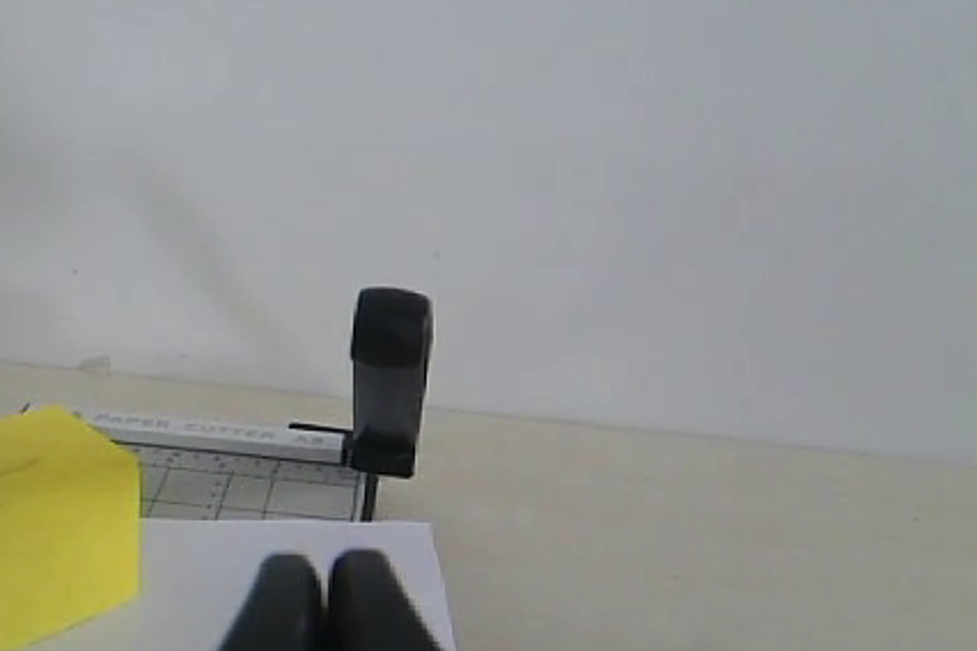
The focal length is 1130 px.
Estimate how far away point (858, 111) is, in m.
0.60
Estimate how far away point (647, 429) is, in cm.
68.8
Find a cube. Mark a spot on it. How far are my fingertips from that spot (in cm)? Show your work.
Where the fingertips would meet: at (326, 628), depth ≈ 12.0 cm
Cube: at (26, 498), depth ≈ 39.5 cm
Forward = object depth − fingertip depth = 39.5 − 12.0 = 27.5 cm
Right of the fingertips ≈ -10.6 cm
Down from the fingertips ≈ 2.8 cm
Straight-line distance = √(forward² + right² + down²) = √(27.5² + (-10.6)² + 2.8²) = 29.6 cm
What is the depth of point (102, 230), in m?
0.68
